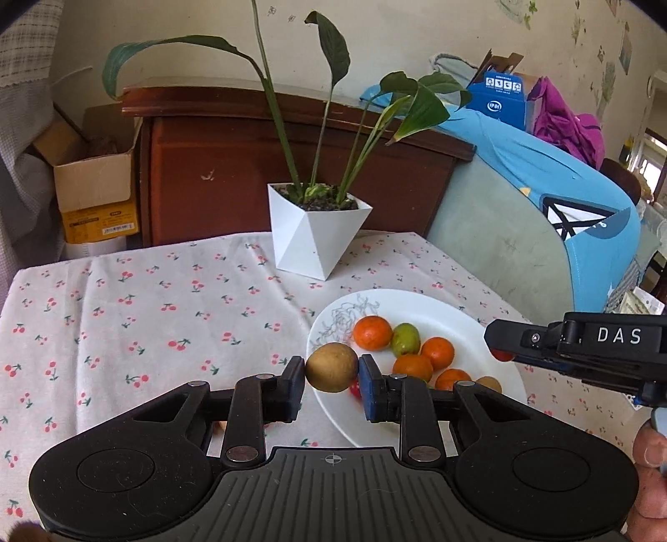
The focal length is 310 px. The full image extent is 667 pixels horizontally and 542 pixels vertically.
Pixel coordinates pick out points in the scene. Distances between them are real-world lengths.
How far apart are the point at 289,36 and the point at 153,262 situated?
59.6 centimetres

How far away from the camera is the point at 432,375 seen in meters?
0.245

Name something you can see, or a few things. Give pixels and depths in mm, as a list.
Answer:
- blue cushion (562, 200): 329 mm
- dark wooden cabinet (249, 166): 312 mm
- round brown fruit (332, 367): 134 mm
- cherry-print tablecloth (138, 316): 224 mm
- cardboard box (96, 183): 317 mm
- white plate (454, 316): 311 mm

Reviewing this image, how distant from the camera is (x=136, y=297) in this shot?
0.242 m

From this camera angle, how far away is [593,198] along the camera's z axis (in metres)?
0.290

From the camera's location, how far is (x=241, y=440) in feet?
0.213

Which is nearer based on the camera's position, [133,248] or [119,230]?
[119,230]

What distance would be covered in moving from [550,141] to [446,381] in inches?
24.83

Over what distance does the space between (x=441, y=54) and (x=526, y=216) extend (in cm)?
44.8

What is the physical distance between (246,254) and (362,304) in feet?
0.477

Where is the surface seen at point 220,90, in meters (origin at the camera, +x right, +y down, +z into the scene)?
(-0.105, -0.181, 0.230)

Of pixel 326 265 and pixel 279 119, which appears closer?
pixel 279 119

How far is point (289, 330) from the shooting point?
259 mm

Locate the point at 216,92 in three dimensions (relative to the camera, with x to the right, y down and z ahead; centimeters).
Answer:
(-10.9, -18.0, 23.0)

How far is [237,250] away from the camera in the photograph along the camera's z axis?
34.3 cm

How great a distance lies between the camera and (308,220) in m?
0.277

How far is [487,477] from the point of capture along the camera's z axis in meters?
0.049
